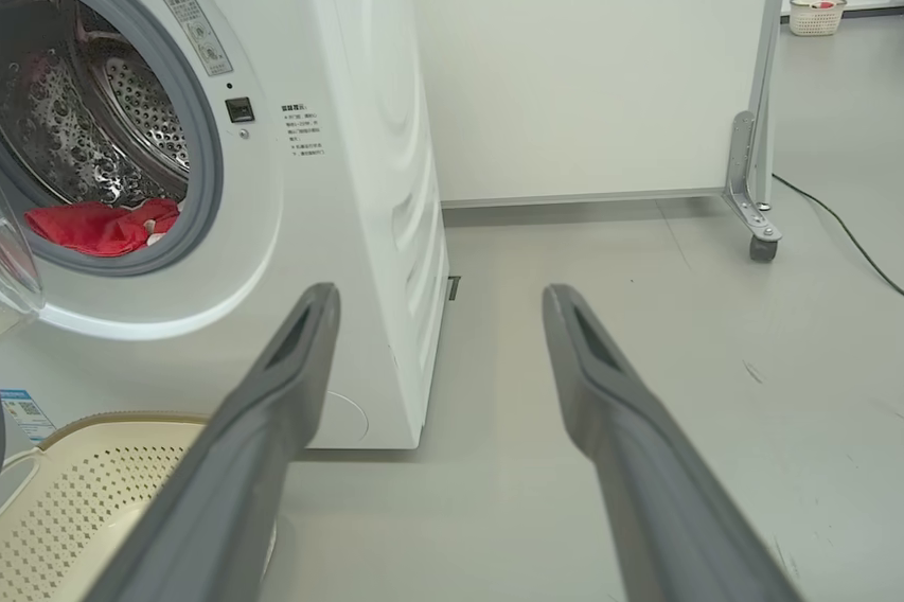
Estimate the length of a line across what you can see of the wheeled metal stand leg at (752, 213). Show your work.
True size ≈ 24.2 cm
Edges: (733, 129), (763, 261)
Apparent size = √((763 − 733)² + (261 − 129)²) = 135 px
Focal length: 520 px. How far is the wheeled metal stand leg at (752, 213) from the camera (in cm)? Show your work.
Depth = focal length × true size ÷ apparent size = 520 × 24.2 ÷ 135 = 93.2 cm
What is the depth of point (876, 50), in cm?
177.0
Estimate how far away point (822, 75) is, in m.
1.629
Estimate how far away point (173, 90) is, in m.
0.424
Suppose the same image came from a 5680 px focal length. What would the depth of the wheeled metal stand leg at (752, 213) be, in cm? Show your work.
Depth = focal length × true size ÷ apparent size = 5680 × 24.2 ÷ 135 = 1018.2 cm
